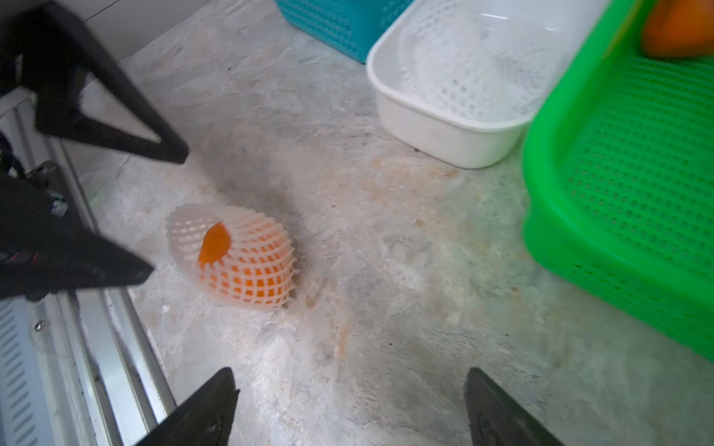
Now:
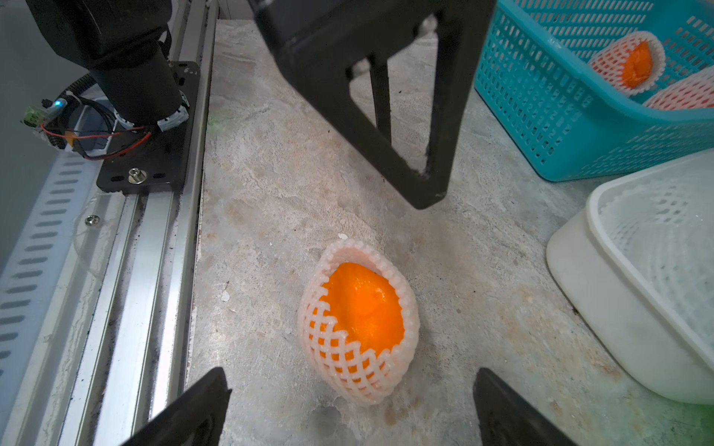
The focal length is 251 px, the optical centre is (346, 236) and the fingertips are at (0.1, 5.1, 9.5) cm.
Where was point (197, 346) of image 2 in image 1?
[162, 351]
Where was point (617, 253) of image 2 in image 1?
[393, 93]
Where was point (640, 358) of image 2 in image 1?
[452, 152]
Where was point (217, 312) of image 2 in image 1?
[165, 321]
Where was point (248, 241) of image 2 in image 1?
[163, 262]
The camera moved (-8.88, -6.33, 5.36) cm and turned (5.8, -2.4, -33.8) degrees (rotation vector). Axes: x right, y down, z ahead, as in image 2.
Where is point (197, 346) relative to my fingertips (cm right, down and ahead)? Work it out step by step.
Match in image 1: (162, 351)
Lens distortion: small
Without the rotation = (162, 351) rotated by (-5.8, 2.4, 33.8) degrees = (133, 256)
Shift in y = 256 - 346 = -90 px
Pixels from centre = 256 - 236 = 20 px
Depth = (focal length * move down - pixels from centre * move ahead) / shift = (251 * (-6.33) - 20 * 5.36) / (-90) = (-1588.83 - 107.2) / (-90) = -1696.03 / (-90) = 18.8 cm
Right of the camera ~ -11.1 cm
Down from the camera ~ 7.8 cm
From the fingertips = (right, down, depth) - fingertips = (-11.1, 7.8, 18.8) - (0.1, 5.1, 9.5) = (-11.2, 2.7, 9.3) cm
Between the fingers? no
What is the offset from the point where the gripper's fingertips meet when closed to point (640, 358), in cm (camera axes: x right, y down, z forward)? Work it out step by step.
Match in image 1: (452, 152)
Lens distortion: small
Without the rotation = (452, 152) rotated by (-5.8, 2.4, 33.8) degrees = (484, 252)
Shift in x = 484 - 640 = -156 px
Pixels from centre = 484 - 346 = 138 px
Depth = (focal length * move right - pixels from centre * move ahead) / shift = (251 * (-8.88) - 138 * 5.36) / (-156) = (-2228.88 - 739.68) / (-156) = -2968.56 / (-156) = 19.0 cm
Right of the camera ~ 22.4 cm
Down from the camera ~ 8.6 cm
From the fingertips = (right, down, depth) - fingertips = (22.4, 8.6, 19.0) - (0.1, 5.1, 9.5) = (22.3, 3.5, 9.5) cm
Between the fingers? no
